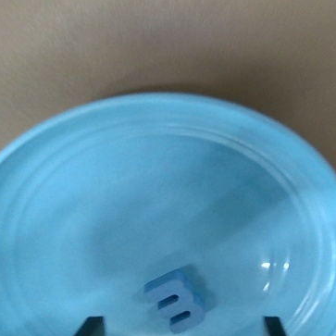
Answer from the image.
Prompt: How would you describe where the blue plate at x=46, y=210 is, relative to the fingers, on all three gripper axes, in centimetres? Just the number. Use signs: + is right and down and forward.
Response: -6.6, -5.4, 1.0

